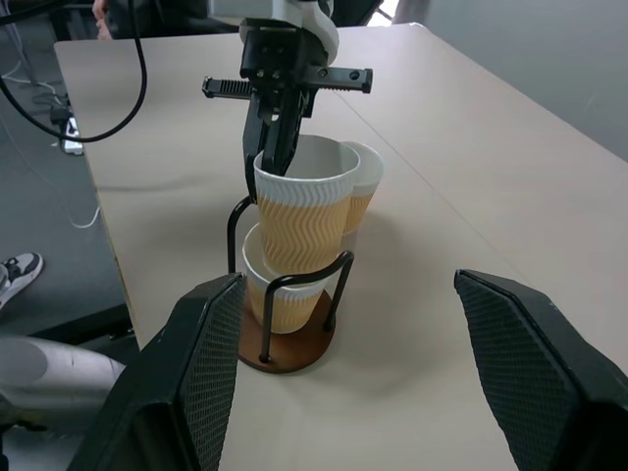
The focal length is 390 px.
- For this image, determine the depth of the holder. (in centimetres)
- Roughly 34.4 cm.
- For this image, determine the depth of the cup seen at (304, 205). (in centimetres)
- Roughly 23.5 cm.
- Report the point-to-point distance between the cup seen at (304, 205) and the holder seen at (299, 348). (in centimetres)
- Roughly 16.2 cm.
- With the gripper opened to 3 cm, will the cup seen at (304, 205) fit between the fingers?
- No.
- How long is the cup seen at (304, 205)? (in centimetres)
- Roughly 10.4 cm.
